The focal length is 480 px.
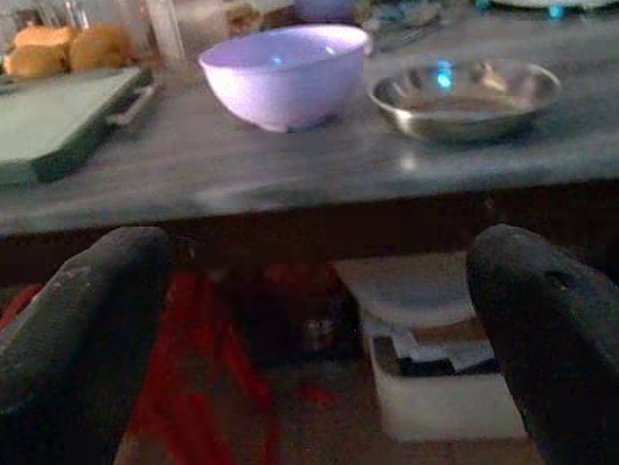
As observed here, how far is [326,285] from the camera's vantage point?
91.7 centimetres

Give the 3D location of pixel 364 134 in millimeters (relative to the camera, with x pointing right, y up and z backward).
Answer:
(42, 74, -361)

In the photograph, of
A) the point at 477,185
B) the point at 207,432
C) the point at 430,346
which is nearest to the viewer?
the point at 477,185

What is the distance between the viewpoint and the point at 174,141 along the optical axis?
1.283 ft

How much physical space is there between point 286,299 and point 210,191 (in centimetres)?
64.7

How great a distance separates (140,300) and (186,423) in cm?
55.8

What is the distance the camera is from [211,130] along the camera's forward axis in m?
0.406

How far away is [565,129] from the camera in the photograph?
335 mm

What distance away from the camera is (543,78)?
0.351 meters

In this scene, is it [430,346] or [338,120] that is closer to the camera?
[338,120]

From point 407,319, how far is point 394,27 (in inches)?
17.49

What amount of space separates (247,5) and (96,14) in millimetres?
282

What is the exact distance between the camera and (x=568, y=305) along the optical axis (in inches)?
2.79

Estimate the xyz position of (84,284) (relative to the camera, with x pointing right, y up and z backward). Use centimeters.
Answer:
(-3.3, -0.8, -6.8)

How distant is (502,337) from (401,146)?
266 millimetres

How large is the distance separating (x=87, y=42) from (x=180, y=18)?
0.565 ft

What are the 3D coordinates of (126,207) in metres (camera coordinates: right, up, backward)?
(-0.127, 0.017, -0.323)

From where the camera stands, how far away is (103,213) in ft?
1.067

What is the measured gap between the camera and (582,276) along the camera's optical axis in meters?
0.076

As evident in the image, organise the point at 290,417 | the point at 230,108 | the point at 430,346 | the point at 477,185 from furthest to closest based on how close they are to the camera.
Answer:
1. the point at 290,417
2. the point at 430,346
3. the point at 230,108
4. the point at 477,185

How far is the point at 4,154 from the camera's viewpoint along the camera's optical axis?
0.364 metres

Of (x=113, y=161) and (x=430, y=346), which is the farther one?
(x=430, y=346)

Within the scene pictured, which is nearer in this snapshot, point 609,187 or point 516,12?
point 609,187
